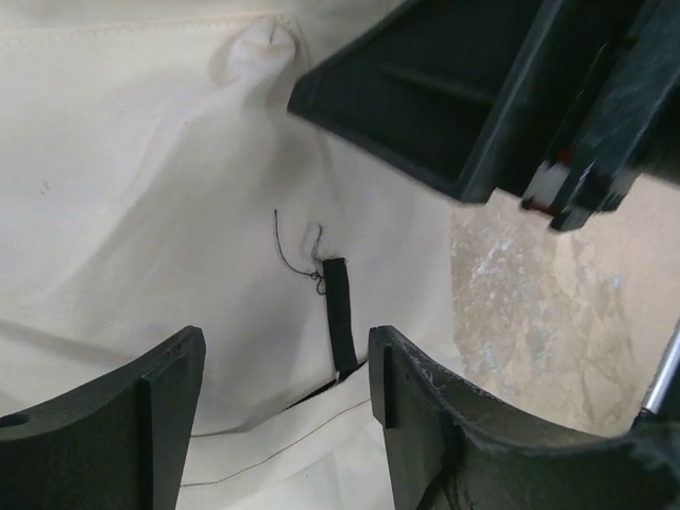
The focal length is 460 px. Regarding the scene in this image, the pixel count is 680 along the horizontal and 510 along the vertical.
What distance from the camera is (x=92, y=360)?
158 mm

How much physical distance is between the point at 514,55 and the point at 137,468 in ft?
0.412

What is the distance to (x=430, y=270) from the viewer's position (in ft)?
0.836

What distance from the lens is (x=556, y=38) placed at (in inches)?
3.92

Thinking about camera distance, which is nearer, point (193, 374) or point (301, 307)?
point (193, 374)

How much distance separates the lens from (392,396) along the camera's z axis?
4.70 inches

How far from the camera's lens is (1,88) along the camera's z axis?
15.2cm

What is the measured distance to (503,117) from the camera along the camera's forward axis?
0.340ft

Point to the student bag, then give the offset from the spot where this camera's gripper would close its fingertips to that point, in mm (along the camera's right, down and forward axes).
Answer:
[51,170], offset (-87, -56, 9)

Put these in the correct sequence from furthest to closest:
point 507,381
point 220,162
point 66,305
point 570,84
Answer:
point 507,381, point 220,162, point 66,305, point 570,84

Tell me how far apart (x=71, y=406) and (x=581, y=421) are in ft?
1.045

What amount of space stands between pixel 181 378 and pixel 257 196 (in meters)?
0.093

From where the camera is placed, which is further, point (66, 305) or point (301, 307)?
point (301, 307)

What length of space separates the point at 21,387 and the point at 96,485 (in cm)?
10.3

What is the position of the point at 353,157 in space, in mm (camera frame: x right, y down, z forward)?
(6, -45, 212)

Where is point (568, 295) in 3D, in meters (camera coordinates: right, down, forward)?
(0.151, 0.027, 0.308)

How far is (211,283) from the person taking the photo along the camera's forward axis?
18.0 cm

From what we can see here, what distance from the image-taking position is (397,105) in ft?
0.437
